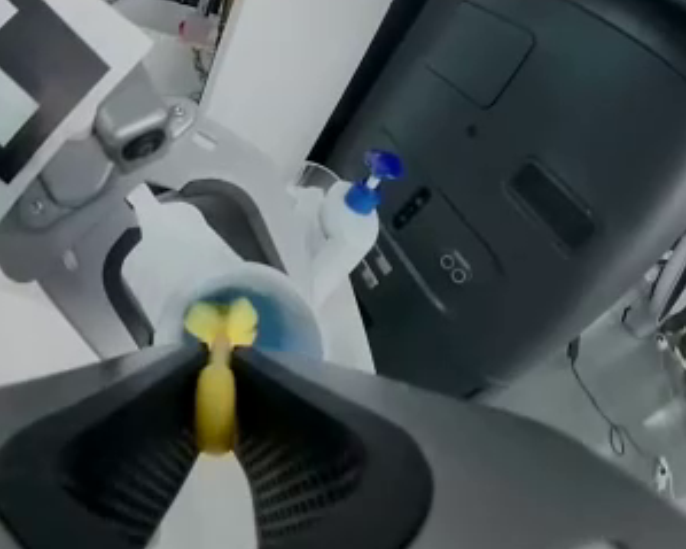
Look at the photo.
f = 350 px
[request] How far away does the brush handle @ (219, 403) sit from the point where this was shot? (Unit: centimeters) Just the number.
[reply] 9.9
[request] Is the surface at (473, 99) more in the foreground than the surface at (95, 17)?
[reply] No
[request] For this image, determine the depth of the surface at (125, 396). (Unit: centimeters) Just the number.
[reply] 6.8
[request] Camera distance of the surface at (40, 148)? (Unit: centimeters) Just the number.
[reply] 7.0
